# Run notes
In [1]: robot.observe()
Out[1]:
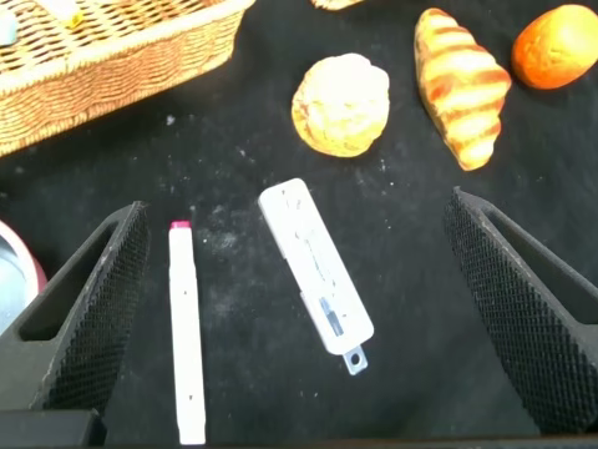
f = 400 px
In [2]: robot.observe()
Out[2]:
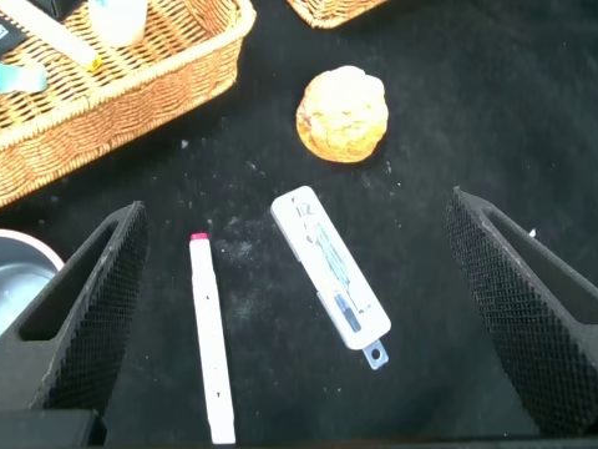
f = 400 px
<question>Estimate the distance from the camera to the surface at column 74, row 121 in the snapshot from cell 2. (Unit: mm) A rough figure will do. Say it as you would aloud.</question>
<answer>Two hundred thirty-four millimetres</answer>
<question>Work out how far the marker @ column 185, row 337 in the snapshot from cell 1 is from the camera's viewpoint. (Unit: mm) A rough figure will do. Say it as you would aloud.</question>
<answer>Two hundred thirty-eight millimetres</answer>
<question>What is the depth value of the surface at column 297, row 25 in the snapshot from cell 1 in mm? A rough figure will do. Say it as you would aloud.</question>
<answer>Three hundred fifty millimetres</answer>
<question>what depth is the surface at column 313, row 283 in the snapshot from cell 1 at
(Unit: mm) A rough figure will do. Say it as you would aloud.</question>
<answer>Two hundred eighty-two millimetres</answer>
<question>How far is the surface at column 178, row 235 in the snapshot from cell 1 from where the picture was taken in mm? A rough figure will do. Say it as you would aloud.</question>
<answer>Two hundred fifty-three millimetres</answer>
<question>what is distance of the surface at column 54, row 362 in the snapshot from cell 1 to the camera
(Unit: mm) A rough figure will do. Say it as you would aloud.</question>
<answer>Sixty-seven millimetres</answer>
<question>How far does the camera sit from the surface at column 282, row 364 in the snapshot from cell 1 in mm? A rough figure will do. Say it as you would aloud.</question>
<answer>Two hundred seventy-one millimetres</answer>
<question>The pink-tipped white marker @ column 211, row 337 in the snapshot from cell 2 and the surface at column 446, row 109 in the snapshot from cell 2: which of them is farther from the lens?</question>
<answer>The surface at column 446, row 109 in the snapshot from cell 2</answer>
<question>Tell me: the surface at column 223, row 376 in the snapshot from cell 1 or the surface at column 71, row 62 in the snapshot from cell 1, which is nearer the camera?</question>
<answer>The surface at column 71, row 62 in the snapshot from cell 1</answer>
